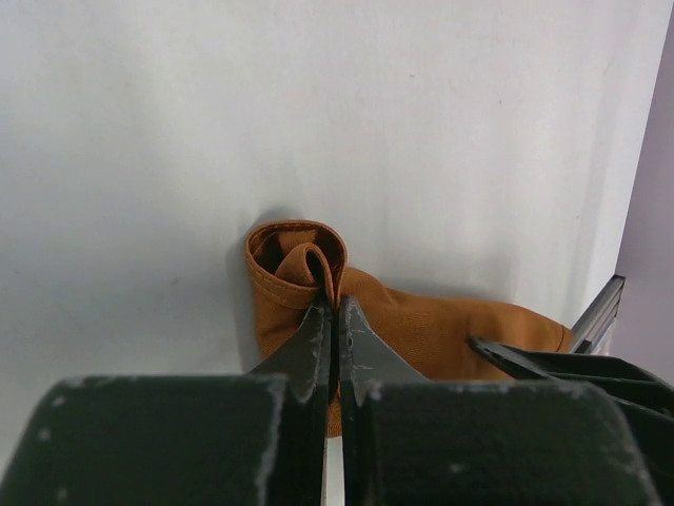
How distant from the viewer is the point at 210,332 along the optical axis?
0.446 feet

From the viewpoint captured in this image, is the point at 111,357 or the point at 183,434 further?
the point at 111,357

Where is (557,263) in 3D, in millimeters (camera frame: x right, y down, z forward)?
(221, 11, 404)

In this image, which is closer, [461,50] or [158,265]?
[158,265]

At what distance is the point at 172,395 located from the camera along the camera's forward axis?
34 mm

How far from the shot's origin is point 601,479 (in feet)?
0.095

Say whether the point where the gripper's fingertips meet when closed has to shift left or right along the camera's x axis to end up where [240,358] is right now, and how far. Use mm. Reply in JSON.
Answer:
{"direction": "left", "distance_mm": 32}

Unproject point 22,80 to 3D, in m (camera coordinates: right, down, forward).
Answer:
(-0.068, -0.037, 0.089)

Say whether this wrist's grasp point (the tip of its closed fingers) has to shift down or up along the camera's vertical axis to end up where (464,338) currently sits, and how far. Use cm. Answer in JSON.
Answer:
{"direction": "down", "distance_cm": 3.0}

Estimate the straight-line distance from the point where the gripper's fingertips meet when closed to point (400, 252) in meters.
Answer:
0.066

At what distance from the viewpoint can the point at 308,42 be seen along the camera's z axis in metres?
0.139

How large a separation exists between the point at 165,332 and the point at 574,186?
15.41 inches

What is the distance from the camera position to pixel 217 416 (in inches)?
1.28

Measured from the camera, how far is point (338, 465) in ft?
0.328

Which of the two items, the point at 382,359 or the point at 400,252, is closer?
the point at 382,359

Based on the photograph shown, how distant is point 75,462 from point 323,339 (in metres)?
0.073

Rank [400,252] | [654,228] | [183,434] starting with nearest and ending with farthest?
[183,434] → [400,252] → [654,228]

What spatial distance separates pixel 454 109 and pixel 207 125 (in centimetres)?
13.9

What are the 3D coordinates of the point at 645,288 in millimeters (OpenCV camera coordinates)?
(530, 63, 691)

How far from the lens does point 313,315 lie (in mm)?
120

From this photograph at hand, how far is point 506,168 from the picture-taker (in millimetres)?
269

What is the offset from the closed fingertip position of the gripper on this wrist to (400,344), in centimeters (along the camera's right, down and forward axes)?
(3.2, 2.6, 4.4)

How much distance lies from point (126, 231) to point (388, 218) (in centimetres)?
11.4

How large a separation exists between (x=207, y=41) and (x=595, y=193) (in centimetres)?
46.6

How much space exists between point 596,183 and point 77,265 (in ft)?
1.625

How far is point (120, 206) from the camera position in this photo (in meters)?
0.108

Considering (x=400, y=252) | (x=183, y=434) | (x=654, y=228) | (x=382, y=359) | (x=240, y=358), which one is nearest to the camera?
(x=183, y=434)
